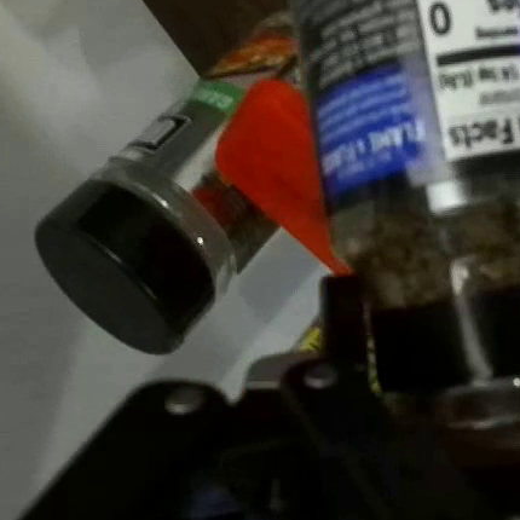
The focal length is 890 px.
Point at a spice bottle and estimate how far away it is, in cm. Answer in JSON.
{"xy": [152, 237], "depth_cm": 25.4}
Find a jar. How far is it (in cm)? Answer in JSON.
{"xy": [469, 191], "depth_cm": 13.6}
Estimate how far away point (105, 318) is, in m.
0.280
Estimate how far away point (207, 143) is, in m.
0.270
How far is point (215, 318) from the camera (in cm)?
49.5
